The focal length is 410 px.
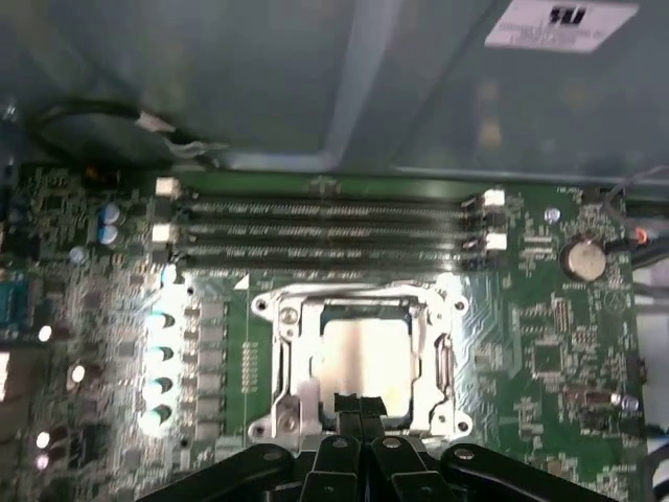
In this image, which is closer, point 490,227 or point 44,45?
point 44,45

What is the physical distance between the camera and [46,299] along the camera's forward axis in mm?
183

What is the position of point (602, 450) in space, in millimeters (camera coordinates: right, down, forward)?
(133, 96, 202)

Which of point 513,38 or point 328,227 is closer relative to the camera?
point 513,38

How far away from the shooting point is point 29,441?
0.570 ft

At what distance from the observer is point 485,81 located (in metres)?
0.12

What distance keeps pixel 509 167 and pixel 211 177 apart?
144mm

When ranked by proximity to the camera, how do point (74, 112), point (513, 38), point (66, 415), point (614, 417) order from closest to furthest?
point (513, 38) < point (74, 112) < point (66, 415) < point (614, 417)

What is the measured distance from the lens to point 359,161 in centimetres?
19.2

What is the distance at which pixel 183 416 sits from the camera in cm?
18.2

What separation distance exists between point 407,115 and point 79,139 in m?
0.13

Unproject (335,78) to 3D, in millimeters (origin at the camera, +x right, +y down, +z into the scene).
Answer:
(0, -56, 130)

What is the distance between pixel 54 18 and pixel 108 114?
3.9 centimetres

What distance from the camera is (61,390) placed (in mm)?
179

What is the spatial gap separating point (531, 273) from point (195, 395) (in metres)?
0.17

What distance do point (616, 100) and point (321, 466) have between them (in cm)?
14.6

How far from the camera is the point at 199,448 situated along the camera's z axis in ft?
0.60

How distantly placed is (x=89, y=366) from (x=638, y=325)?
28.0cm

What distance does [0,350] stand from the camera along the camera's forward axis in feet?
0.51

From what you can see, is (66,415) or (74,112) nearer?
(74,112)

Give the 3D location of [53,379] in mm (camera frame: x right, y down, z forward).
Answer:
(-123, 54, 179)

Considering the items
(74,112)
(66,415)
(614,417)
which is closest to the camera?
(74,112)

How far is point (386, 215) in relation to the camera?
0.667ft
